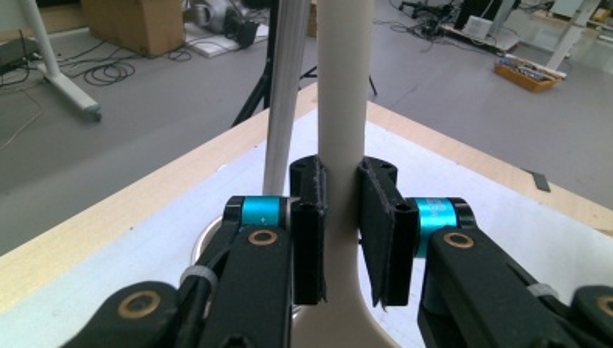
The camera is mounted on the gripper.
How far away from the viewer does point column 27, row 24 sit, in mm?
I'd say 1421 mm.
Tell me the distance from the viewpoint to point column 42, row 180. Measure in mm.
Maybe 1192 mm.
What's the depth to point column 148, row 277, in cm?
32.3 cm or so.
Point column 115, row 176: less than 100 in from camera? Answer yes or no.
yes
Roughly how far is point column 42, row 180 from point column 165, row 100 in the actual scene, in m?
The distance is about 0.669 m.
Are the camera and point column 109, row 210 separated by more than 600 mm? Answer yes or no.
no
